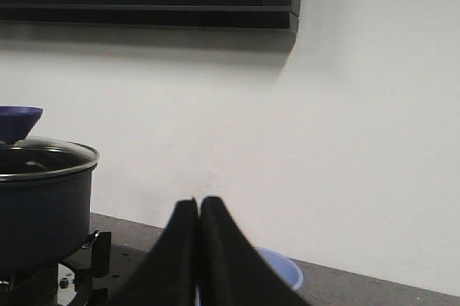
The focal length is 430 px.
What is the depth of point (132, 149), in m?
0.679
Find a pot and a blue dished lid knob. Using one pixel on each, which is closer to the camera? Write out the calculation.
Pot: at (5, 196), depth ≈ 34.5 cm
Blue dished lid knob: at (10, 123), depth ≈ 40.4 cm
Compare the depths: 34.5 < 40.4
Closer: pot
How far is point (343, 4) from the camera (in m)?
0.545
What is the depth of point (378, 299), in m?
0.497
